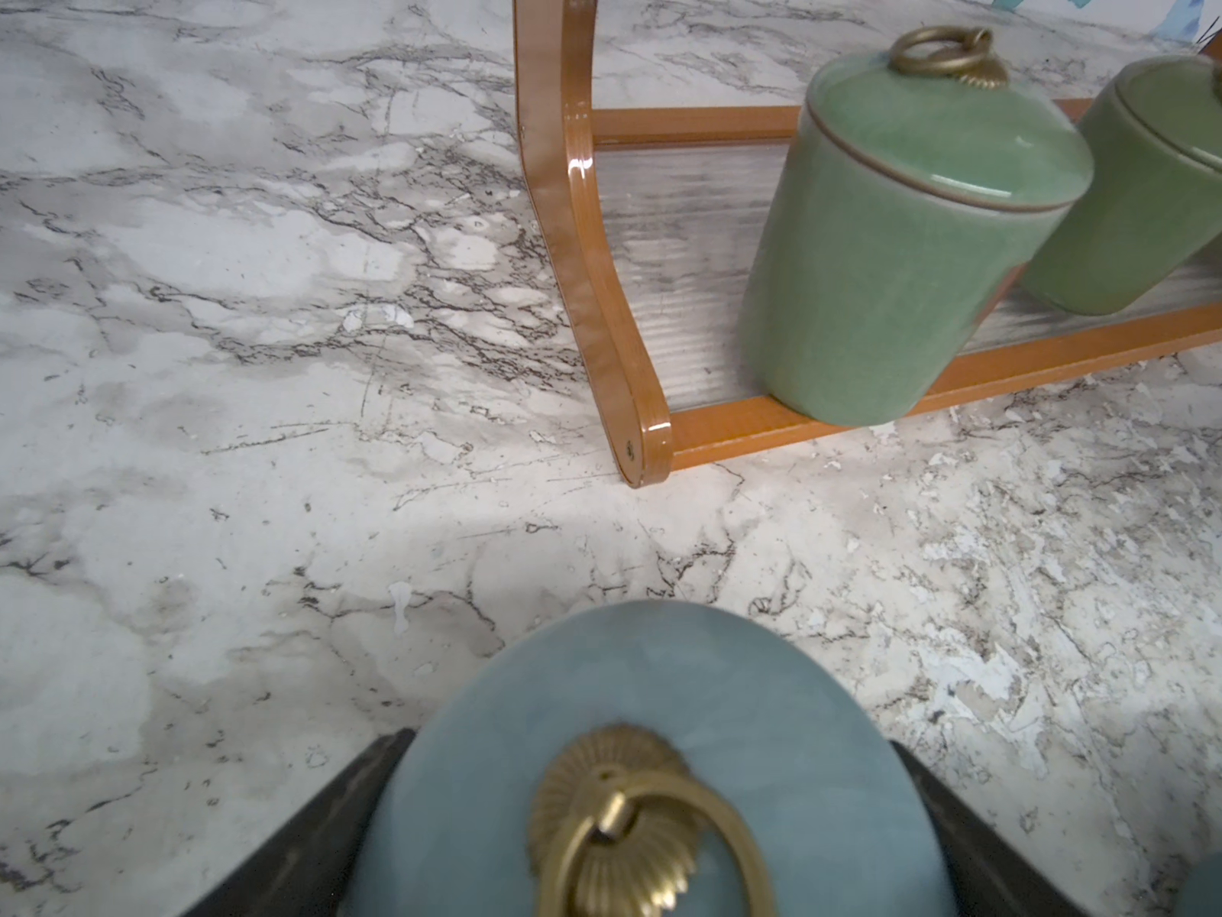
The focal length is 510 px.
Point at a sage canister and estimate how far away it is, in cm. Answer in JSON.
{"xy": [936, 173], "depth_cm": 11.9}
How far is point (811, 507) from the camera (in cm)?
20.3
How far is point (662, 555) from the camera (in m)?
0.184
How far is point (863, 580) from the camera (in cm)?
19.4
